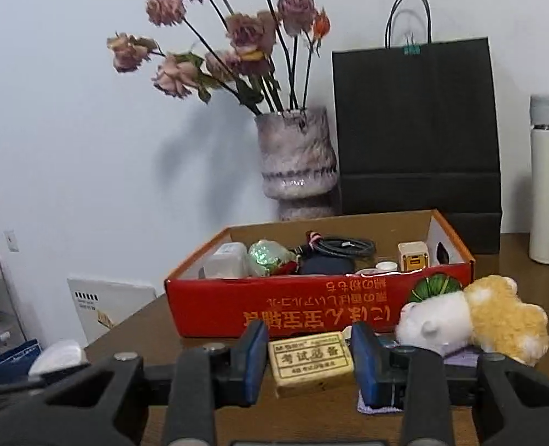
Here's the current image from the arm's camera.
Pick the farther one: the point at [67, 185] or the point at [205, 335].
the point at [67, 185]
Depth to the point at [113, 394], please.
about 7.3 cm
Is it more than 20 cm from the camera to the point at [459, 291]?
yes
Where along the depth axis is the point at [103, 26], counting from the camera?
about 91.5 cm
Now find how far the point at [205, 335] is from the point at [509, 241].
about 49.2 cm
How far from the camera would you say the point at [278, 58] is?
about 67.4 cm
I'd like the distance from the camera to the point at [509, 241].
about 58.4 cm
